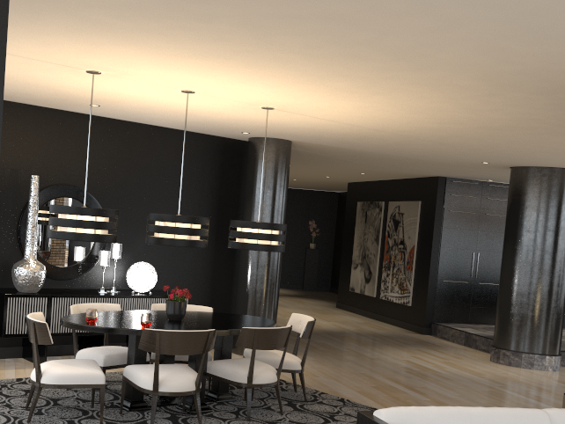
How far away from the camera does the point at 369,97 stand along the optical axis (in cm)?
635

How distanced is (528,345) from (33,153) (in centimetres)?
690

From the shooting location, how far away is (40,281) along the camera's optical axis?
7835mm

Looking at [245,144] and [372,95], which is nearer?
[372,95]

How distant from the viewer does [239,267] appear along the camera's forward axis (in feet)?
32.2

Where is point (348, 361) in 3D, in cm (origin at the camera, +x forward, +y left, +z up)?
(989, -84, -192)

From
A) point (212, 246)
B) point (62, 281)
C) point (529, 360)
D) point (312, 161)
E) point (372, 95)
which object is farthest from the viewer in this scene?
point (312, 161)

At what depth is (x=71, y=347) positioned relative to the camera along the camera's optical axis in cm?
861

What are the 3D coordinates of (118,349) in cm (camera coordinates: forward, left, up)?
(676, 146, -122)

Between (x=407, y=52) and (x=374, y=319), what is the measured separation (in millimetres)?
10928

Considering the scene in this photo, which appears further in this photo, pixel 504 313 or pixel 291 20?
pixel 504 313

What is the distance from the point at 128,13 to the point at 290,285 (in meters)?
17.2

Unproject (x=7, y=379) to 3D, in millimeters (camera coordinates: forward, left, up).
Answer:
(7039, 2572, -1564)

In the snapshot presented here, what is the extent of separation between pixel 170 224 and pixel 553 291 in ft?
20.5

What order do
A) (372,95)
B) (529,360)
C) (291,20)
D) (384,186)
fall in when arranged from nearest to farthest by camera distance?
(291,20)
(372,95)
(529,360)
(384,186)

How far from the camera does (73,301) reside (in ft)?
26.2

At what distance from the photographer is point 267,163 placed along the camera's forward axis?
9.67m

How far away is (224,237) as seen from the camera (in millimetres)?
10052

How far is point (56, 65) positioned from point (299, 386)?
13.2 ft

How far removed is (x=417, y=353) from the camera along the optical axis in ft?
36.8

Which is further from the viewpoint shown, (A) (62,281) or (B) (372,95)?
(A) (62,281)

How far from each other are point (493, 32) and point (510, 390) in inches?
229

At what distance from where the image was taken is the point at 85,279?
874cm
